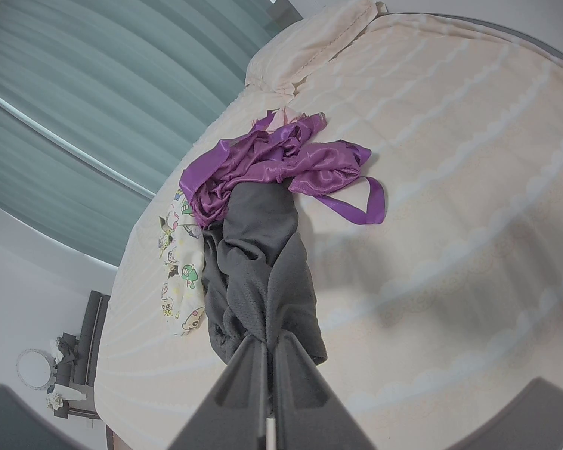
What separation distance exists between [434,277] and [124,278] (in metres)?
1.282

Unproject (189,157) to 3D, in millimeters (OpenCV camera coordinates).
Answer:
(-507, -379, 978)

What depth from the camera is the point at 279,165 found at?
0.244 m

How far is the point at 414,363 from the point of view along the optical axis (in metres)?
0.111

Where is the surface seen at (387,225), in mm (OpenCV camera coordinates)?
(104, -1, 180)

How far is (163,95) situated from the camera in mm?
1075

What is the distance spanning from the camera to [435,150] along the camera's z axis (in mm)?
177

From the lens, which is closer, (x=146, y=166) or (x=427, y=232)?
(x=427, y=232)

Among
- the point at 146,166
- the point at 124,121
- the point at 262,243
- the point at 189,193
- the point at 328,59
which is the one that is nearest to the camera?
the point at 262,243

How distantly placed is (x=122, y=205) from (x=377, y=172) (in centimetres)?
223.4

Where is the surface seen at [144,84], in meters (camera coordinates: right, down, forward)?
(-0.926, -0.997, 0.974)

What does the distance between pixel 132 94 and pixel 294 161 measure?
1561 millimetres

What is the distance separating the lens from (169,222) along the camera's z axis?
0.340 meters

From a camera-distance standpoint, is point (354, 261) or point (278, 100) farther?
point (278, 100)

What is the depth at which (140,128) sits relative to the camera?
1181mm

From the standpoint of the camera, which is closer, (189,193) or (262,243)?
(262,243)

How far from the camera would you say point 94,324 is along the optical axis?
1552 mm

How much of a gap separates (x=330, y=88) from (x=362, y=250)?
361mm

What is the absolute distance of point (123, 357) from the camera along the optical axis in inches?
18.27

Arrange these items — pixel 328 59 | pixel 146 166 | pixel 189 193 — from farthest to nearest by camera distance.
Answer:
pixel 146 166, pixel 328 59, pixel 189 193

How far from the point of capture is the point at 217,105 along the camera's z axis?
4.100ft

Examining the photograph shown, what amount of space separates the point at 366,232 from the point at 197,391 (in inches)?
12.88

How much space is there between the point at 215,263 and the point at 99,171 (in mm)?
1919
